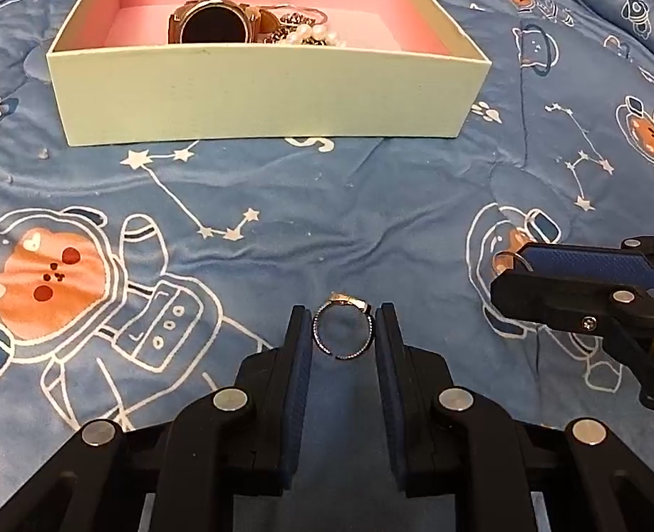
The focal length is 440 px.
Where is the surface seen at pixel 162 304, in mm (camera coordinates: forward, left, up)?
(137, 54, -14)

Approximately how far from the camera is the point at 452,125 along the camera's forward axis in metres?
0.212

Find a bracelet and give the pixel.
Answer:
(342, 329)

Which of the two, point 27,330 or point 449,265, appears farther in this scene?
point 449,265

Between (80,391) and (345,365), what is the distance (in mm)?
85

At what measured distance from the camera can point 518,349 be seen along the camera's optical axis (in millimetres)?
158

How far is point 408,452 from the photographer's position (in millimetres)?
75

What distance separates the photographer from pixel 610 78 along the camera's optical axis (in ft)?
0.981

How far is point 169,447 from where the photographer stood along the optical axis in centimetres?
7.0

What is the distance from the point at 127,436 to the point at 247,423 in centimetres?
2.5

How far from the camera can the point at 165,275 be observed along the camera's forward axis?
0.143m

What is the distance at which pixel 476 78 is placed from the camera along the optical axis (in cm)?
18.7

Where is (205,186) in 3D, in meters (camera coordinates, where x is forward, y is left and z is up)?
(0.169, 0.049, 0.031)

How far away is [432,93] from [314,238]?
93mm

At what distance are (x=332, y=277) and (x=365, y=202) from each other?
1.60 inches

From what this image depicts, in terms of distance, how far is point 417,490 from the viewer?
7.3 centimetres

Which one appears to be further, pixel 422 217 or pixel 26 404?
pixel 422 217

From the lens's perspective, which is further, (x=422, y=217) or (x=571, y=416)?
(x=422, y=217)
